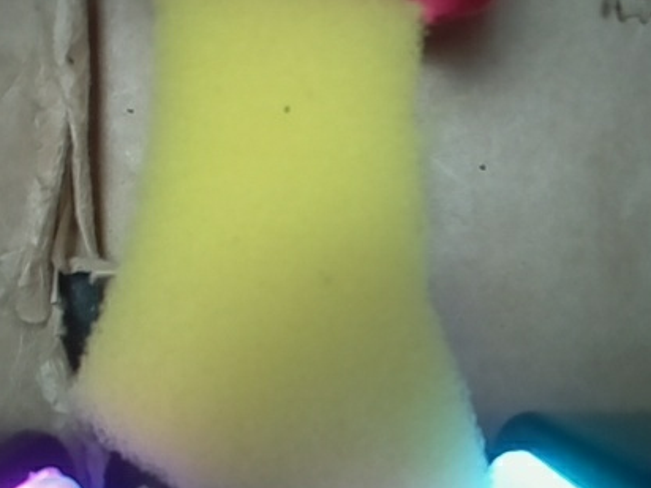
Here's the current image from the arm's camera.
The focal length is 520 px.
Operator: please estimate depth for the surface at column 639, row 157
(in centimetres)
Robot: around 8.0 centimetres
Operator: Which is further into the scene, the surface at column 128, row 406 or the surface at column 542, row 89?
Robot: the surface at column 542, row 89
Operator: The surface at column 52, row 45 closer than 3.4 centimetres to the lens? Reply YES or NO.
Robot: NO
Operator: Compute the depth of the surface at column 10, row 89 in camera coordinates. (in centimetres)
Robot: around 7.4 centimetres
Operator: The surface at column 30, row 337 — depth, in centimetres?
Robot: around 7.2 centimetres
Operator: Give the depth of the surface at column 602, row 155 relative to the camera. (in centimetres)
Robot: around 8.0 centimetres
